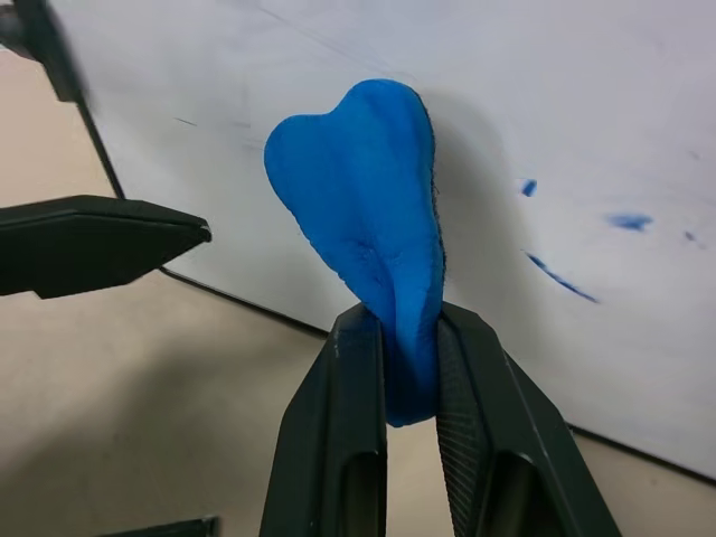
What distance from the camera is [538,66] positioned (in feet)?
0.296

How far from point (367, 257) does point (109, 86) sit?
0.105 meters

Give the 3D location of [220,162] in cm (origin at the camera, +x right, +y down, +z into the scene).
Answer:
(-4.2, -3.4, 14.2)

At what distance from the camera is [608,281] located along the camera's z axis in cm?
12.1

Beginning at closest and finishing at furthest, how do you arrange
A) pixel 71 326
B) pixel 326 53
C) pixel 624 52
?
pixel 624 52
pixel 326 53
pixel 71 326

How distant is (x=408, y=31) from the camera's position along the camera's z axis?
96 millimetres

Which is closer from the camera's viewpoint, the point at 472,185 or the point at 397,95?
the point at 397,95

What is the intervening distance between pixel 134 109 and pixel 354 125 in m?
0.085

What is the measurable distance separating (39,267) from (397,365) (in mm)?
115

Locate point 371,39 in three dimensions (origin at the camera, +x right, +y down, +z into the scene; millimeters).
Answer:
(4, -52, 100)

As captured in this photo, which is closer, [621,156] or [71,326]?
[621,156]

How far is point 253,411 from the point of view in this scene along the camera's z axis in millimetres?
176

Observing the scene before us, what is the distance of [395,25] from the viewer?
0.096m

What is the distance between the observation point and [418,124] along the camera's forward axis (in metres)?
0.090

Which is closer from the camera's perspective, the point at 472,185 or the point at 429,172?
the point at 429,172

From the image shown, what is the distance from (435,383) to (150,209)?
9.7 cm

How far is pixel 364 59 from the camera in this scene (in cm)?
10.4

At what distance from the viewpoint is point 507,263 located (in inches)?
5.08

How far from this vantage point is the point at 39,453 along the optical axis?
16.9 cm

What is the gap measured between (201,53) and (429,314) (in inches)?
3.57

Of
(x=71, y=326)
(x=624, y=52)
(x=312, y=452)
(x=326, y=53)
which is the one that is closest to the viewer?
(x=312, y=452)

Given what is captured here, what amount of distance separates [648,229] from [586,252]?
0.050ft

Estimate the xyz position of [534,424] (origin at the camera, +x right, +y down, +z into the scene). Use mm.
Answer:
(26, 23, 63)
